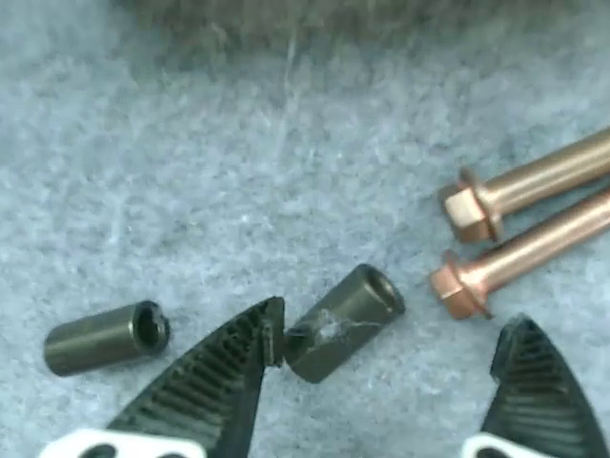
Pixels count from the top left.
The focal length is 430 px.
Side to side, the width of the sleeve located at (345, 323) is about 0.7 inches.
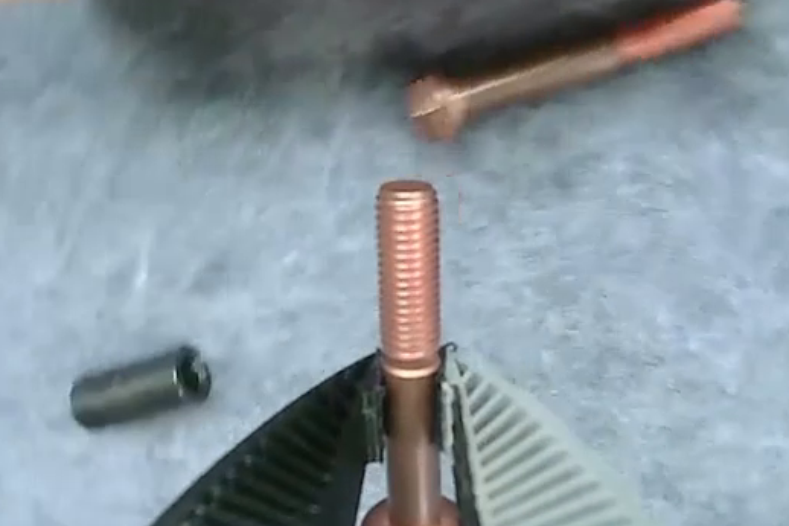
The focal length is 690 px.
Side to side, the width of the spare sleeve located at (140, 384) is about 0.6 inches.
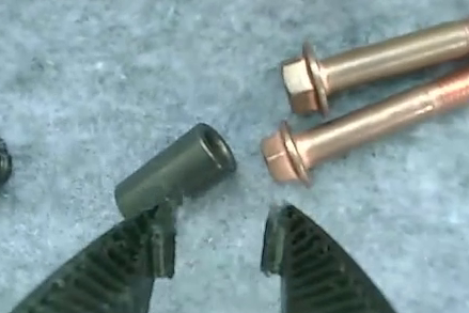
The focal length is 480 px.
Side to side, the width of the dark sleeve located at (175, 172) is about 0.6 inches.
